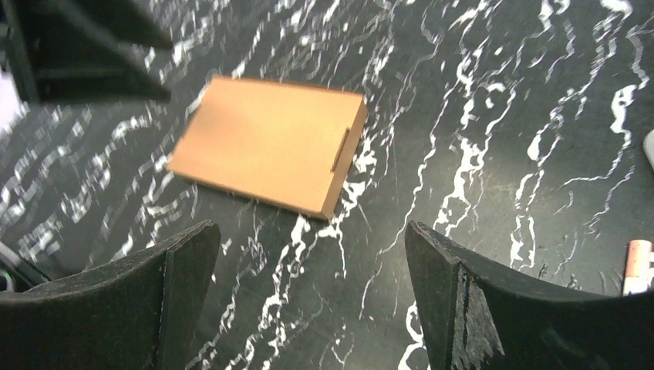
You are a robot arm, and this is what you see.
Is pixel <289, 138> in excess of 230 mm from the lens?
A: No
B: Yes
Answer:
B
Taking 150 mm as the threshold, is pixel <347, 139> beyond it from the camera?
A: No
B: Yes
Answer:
B
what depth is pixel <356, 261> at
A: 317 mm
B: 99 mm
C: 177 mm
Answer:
A
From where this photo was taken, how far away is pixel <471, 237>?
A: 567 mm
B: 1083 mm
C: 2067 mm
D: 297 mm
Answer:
D
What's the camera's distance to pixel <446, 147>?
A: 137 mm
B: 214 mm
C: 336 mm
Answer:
C
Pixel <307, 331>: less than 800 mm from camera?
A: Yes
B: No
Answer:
A
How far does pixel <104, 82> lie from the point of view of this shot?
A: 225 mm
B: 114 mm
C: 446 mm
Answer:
A
